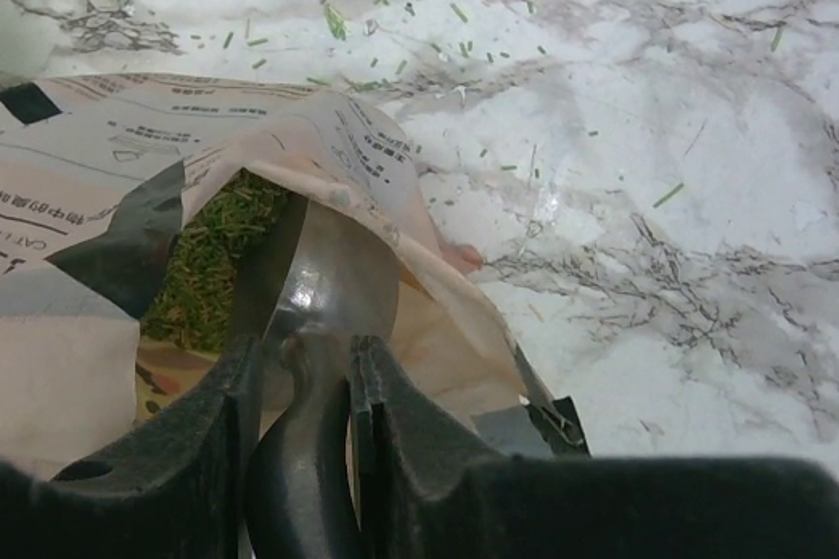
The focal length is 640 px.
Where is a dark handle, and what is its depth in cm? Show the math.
Location: (301, 522)
Opposite edges: (246, 508), (349, 491)
Span in pixels = √((349 − 246)² + (508 − 491)²) = 104 px
Actual span ≈ 1.7 cm
Distance from the camera = focal length × actual span / span in pixels = 640 × 1.7 / 104 = 10.5 cm
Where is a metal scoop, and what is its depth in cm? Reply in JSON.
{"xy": [315, 288], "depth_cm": 16.0}
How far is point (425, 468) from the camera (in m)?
0.073
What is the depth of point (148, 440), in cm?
8.5
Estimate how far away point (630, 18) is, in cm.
31.9
